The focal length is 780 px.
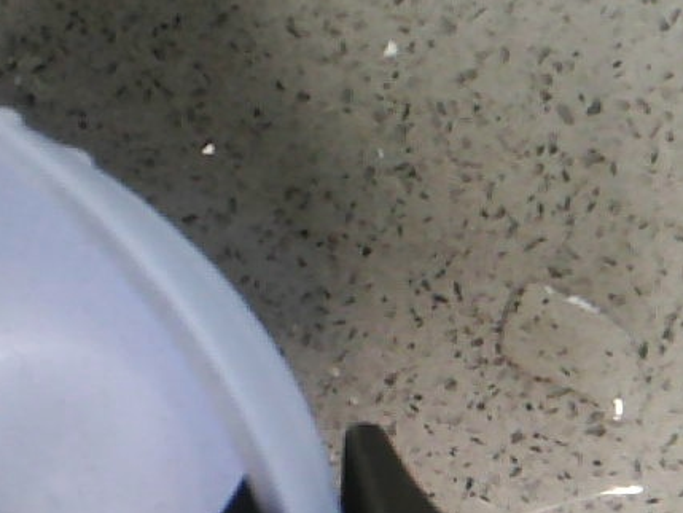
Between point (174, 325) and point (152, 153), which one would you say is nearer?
point (174, 325)

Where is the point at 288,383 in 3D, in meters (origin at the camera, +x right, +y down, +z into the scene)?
(-0.008, 0.018, 0.112)

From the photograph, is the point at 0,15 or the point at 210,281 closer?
the point at 210,281

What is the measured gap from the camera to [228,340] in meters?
0.106

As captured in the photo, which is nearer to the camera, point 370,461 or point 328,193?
point 370,461

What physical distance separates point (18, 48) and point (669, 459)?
0.160 meters

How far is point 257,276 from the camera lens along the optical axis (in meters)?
0.164

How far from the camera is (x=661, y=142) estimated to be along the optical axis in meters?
0.159

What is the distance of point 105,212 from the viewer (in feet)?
0.353

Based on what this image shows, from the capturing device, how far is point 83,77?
0.551 feet

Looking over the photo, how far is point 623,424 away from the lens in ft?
0.516

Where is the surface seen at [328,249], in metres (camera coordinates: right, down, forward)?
(-0.003, -0.001, 0.163)

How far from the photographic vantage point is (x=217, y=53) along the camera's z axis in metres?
0.166

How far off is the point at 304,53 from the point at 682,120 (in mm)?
78

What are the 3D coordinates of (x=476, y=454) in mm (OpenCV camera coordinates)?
(28, 40, 159)

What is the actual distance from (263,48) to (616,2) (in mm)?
73

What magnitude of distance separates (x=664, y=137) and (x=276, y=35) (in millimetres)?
82

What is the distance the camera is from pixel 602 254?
0.159 metres

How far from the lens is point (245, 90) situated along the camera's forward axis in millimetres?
166

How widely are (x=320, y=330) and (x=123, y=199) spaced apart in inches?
2.44

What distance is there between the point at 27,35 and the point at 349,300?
0.295ft
